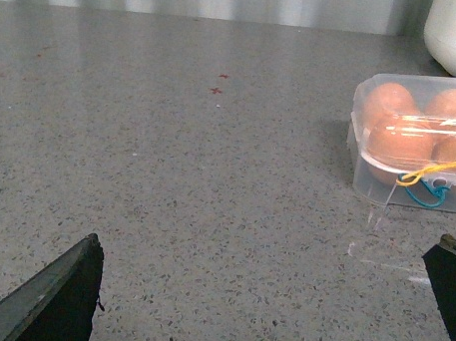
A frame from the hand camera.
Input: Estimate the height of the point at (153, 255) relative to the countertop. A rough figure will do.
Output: 0.00 m.
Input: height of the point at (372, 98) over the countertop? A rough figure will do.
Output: 0.06 m.
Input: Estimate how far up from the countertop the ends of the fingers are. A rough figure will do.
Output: 0.10 m.
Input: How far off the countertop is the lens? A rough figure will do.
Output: 0.17 m.
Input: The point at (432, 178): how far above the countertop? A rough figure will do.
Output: 0.03 m.
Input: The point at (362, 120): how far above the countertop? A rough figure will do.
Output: 0.04 m.
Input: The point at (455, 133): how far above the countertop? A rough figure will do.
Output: 0.06 m.
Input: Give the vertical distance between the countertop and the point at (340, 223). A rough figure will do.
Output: 0.00 m.
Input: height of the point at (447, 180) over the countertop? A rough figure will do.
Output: 0.03 m.
